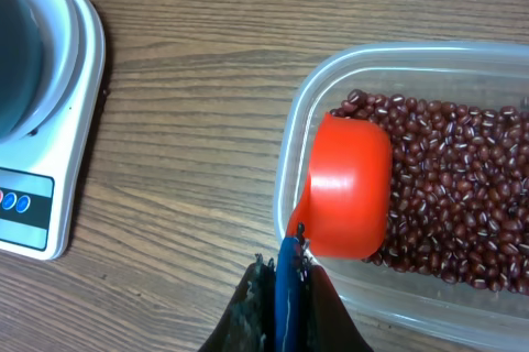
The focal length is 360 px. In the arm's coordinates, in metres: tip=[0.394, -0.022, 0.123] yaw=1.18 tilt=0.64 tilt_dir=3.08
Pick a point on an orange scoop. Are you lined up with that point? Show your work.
Orange scoop: at (340, 210)
Spot straight below the gripper: (296, 283)
Gap right in the picture: about 0.006 m
Gap up in the picture: about 0.020 m
Picture right, in the arm's axes = (cos(yaw), sin(yaw)) = (cos(1.18), sin(1.18)) = (0.381, 0.925)
Picture up, in the arm's axes = (-sin(yaw), cos(yaw)) = (-0.925, 0.381)
Move = gap right * picture right + gap up * picture up = 0.006 * (0.381, 0.925) + 0.020 * (-0.925, 0.381) = (-0.016, 0.013) m
Goal = tip + move = (0.394, -0.022) + (-0.016, 0.013) = (0.378, -0.009) m
Distance to move = sqrt((-0.016)^2 + 0.013^2) = 0.021 m
Lined up (within 0.02 m)? 0.021 >= 0.02, so no
